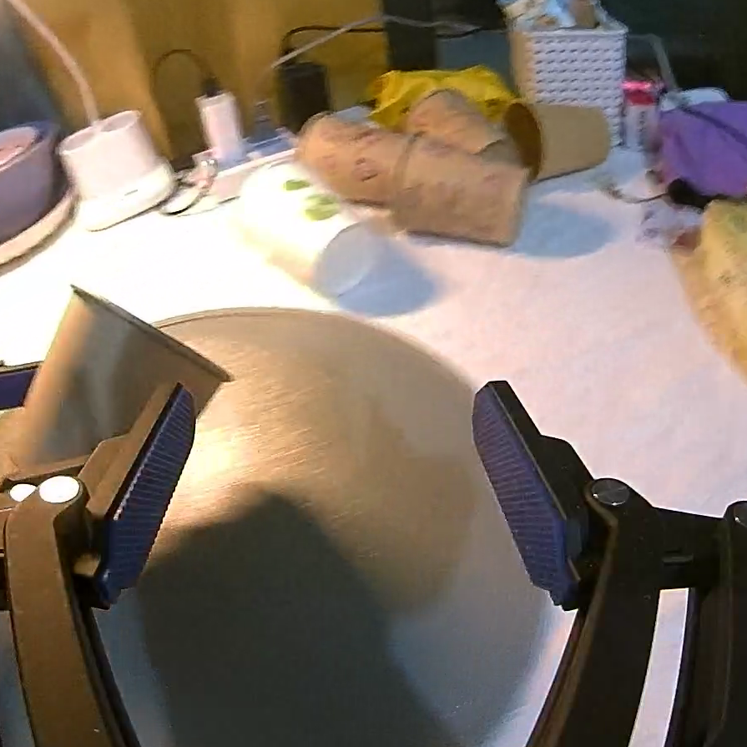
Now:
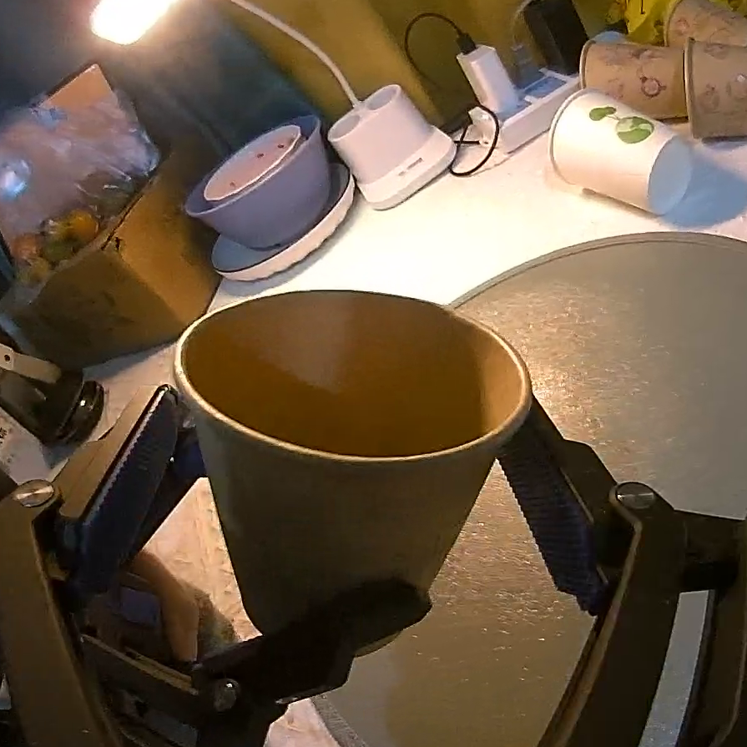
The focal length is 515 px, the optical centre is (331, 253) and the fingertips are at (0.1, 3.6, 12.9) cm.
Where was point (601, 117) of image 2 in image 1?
[294, 189]
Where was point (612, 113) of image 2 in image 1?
[305, 187]
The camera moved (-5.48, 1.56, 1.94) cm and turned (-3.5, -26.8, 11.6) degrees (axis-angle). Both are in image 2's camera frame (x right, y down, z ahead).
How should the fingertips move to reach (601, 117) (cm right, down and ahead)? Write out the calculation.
Same point in image 1: (294, 189)
Lens distortion: too large to triangulate
Depth ≈ 28.0 cm
Right of the camera ≈ 16.7 cm
Down from the camera ≈ -8.5 cm
From the fingertips = (right, down, depth) - fingertips = (16.7, -8.5, 28.0) - (0.1, 3.6, 12.9) = (16.6, -12.1, 15.1) cm
Between the fingers? no
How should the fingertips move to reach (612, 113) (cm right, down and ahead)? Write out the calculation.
Same point in image 1: (305, 187)
Lens distortion: too large to triangulate
Depth ≈ 27.7 cm
Right of the camera ≈ 17.4 cm
Down from the camera ≈ -8.7 cm
From the fingertips = (right, down, depth) - fingertips = (17.4, -8.7, 27.7) - (0.1, 3.6, 12.9) = (17.3, -12.3, 14.8) cm
Between the fingers? no
